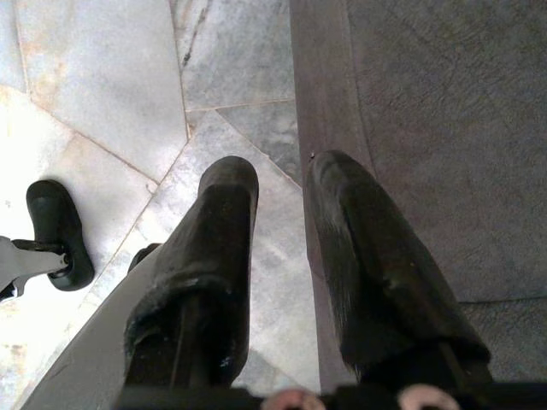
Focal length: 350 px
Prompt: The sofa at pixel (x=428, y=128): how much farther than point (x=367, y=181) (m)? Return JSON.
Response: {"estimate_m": 0.113}

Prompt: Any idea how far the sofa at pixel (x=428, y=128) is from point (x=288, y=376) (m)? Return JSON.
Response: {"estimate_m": 0.594}

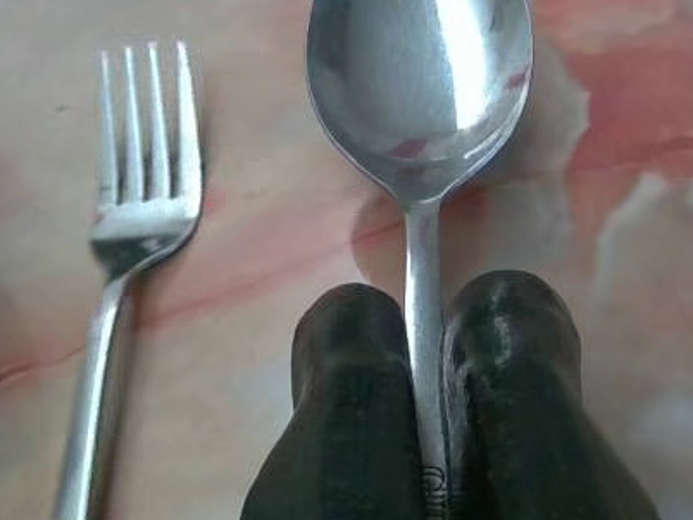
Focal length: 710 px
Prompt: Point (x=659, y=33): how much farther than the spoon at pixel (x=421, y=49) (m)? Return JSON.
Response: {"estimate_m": 0.022}

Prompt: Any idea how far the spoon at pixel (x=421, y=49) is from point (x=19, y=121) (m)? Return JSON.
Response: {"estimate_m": 0.092}

